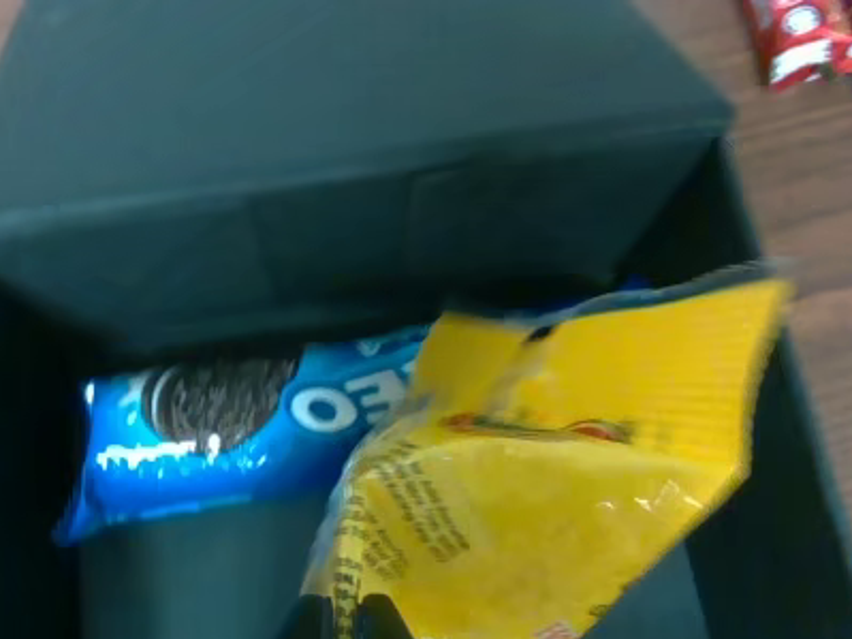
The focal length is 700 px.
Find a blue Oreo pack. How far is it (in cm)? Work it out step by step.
Position in the image: (227, 430)
Opposite edges: (228, 363), (253, 499)
Size in pixels = √((253 − 228)² + (499 − 363)²) = 138 px
Actual size ≈ 3.9 cm
Distance from the camera = focal length × actual size / size in pixels = 700 × 3.9 / 138 = 19.8 cm
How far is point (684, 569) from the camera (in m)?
0.21
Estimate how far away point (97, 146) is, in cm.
18.8
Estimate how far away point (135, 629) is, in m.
0.22
